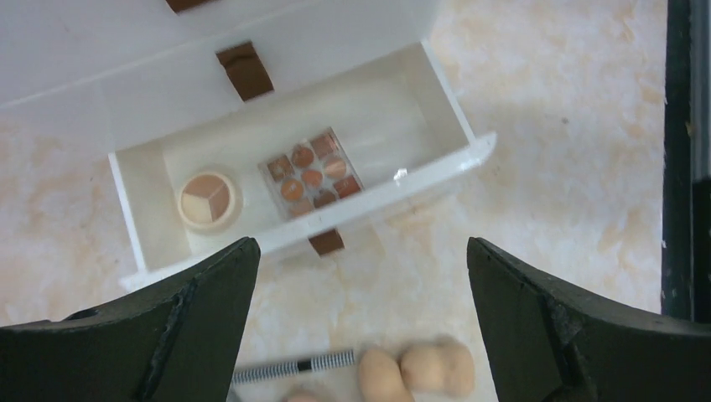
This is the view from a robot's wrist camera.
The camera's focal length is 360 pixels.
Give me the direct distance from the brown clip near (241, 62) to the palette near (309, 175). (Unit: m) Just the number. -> 0.123
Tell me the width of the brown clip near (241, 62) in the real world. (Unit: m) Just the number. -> 0.020
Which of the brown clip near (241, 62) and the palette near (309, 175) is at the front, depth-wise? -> brown clip
